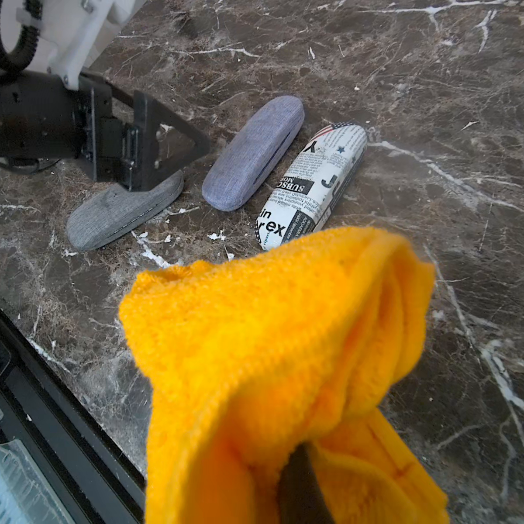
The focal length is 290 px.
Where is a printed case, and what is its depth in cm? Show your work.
Pixel: (316, 181)
Opposite edges: (286, 171), (337, 203)
Apparent span = √((337 − 286)² + (203 − 171)²) = 60 px
Actual span ≈ 6.2 cm
Depth = focal length × actual span ÷ apparent span = 290 × 6.2 ÷ 60 = 30.0 cm
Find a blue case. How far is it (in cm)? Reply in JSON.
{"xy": [253, 152], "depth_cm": 33.0}
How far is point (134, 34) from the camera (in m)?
0.614
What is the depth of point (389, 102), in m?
0.349
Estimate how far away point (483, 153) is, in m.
0.291
